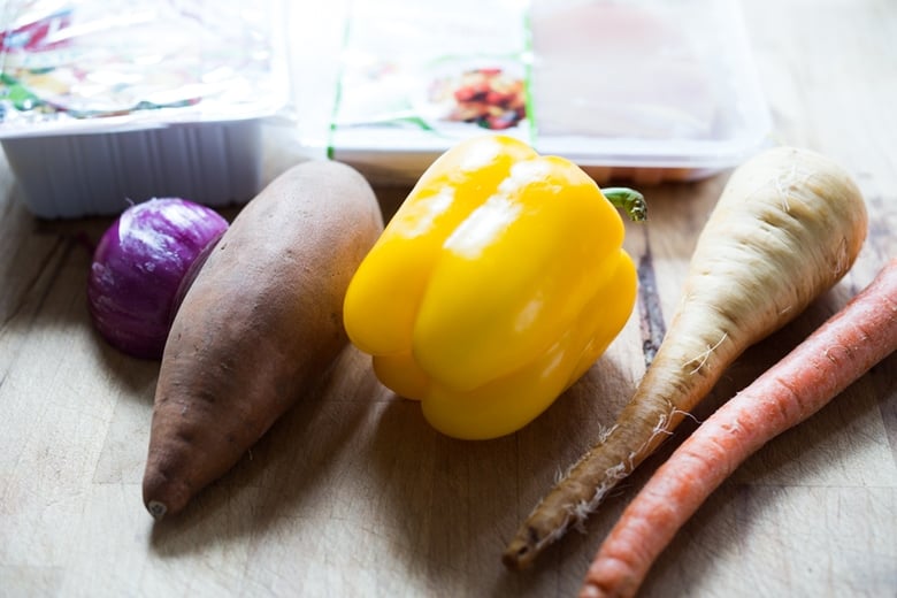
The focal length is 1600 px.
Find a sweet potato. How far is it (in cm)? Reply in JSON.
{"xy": [257, 327], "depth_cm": 55.6}
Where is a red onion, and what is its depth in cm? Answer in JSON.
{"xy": [148, 270], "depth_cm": 58.9}
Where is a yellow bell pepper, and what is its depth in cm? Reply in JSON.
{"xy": [493, 285], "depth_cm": 53.5}
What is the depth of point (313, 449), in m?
0.574
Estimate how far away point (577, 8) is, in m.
0.764
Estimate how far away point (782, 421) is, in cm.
57.1
